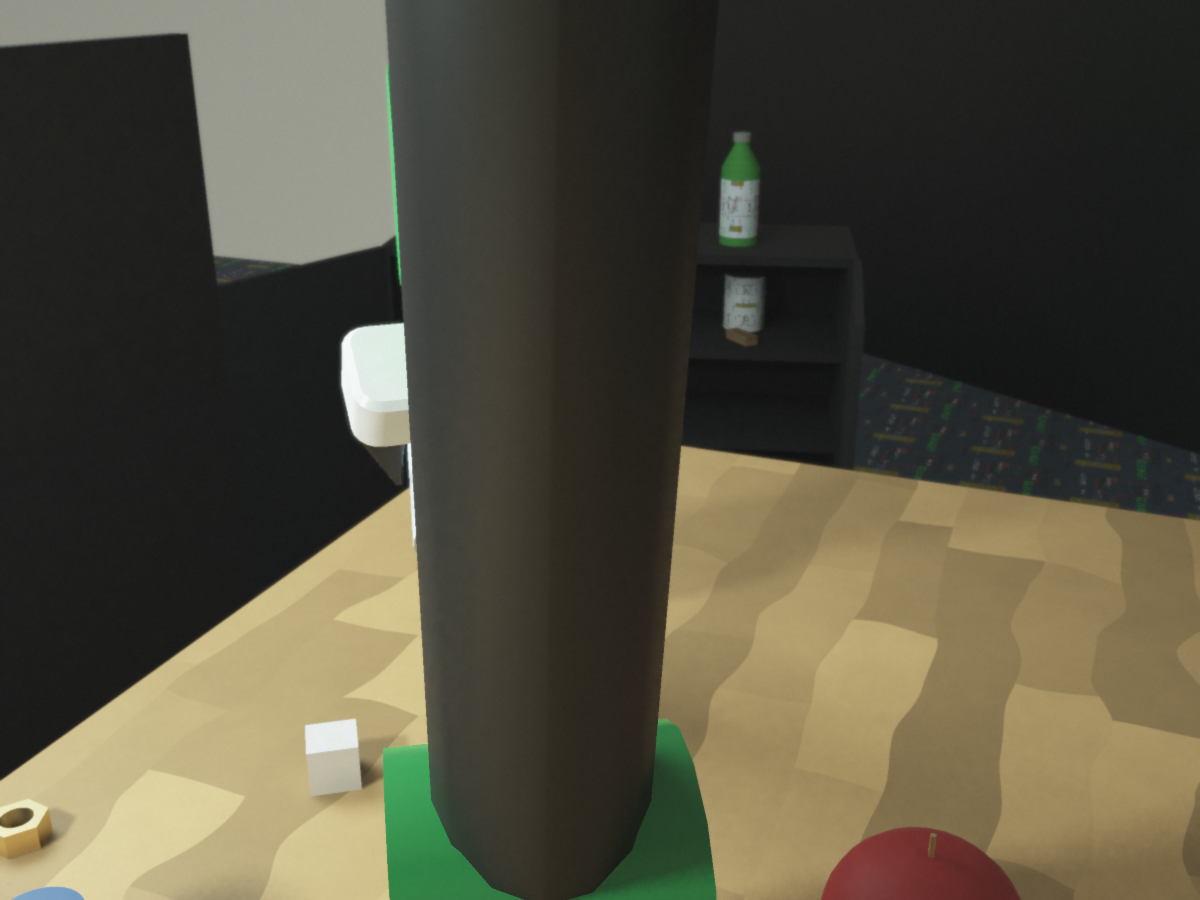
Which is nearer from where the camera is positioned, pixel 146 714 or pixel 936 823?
pixel 936 823

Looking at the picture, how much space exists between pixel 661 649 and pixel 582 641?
0.137 feet

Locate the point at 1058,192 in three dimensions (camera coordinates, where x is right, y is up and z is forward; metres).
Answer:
(1.393, 0.782, 3.759)

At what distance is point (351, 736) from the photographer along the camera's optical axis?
656 mm

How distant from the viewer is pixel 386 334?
2.058 feet

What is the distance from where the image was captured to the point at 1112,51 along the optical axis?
3.526 meters

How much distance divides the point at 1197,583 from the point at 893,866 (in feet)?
1.626

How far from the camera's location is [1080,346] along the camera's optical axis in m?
3.819

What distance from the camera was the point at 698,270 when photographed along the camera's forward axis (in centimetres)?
241.4

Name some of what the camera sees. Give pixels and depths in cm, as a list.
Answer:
- nut [23, 828]: 60.7 cm

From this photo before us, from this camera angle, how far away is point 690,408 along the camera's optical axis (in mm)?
2402

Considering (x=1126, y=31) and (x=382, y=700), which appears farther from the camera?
(x=1126, y=31)

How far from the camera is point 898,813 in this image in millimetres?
638

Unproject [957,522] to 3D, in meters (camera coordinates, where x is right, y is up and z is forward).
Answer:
(0.280, -0.057, 0.969)

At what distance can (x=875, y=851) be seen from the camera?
1.646 feet

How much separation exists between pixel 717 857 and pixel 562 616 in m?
0.337

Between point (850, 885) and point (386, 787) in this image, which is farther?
point (850, 885)

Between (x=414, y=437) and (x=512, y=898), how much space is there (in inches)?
6.13
